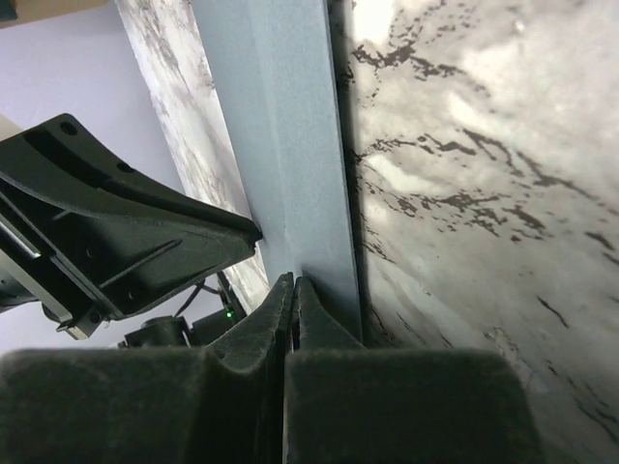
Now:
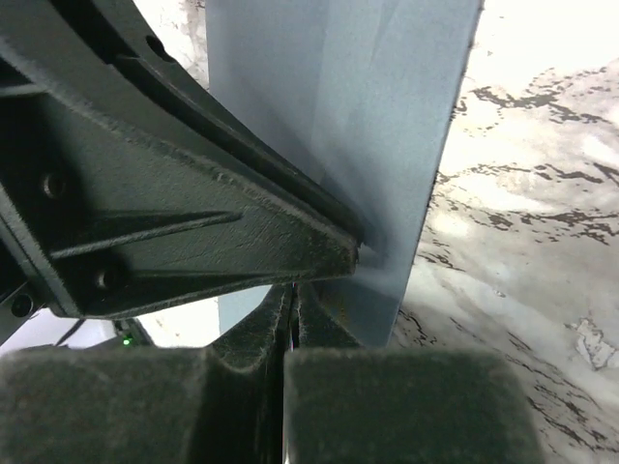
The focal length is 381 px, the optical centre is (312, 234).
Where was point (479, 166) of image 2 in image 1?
[377, 142]
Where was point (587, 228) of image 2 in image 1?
[476, 215]
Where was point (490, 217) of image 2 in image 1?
[399, 201]
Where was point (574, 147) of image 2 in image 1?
[442, 110]
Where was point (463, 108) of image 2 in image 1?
[351, 75]
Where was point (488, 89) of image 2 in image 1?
[362, 48]
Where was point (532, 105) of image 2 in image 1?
[398, 62]
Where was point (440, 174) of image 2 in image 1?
[354, 153]
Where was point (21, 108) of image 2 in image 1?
moved
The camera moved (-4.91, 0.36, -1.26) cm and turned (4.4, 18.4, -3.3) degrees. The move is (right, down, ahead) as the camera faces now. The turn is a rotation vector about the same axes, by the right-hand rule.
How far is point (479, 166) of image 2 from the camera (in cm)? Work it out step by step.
Same point in image 1: (377, 142)
Lens distortion: small
With the camera's turn undone = (377, 142) rotated by (-4.4, -18.4, 3.3) degrees = (258, 173)
Disparity in x = 258 − 479 = -221 px
Pixels from centre = 258 − 312 = -54 px
Depth = (focal length × move right − pixels from centre × move ahead) ÷ disparity = (381 × (-4.91) − (-54) × (-1.26)) ÷ (-221) = (-1870.71 − 68.04) ÷ (-221) = -1938.75 ÷ (-221) = 8.8 cm
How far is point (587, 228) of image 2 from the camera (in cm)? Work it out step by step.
Same point in image 1: (476, 215)
Lens distortion: small
With the camera's turn undone = (476, 215) rotated by (-4.4, -18.4, 3.3) degrees = (345, 250)
Disparity in x = 345 − 587 = -242 px
Pixels from centre = 345 − 312 = 33 px
Depth = (focal length × move right − pixels from centre × move ahead) ÷ disparity = (381 × (-4.91) − 33 × (-1.26)) ÷ (-242) = (-1870.71 − (-41.58)) ÷ (-242) = -1829.13 ÷ (-242) = 7.6 cm
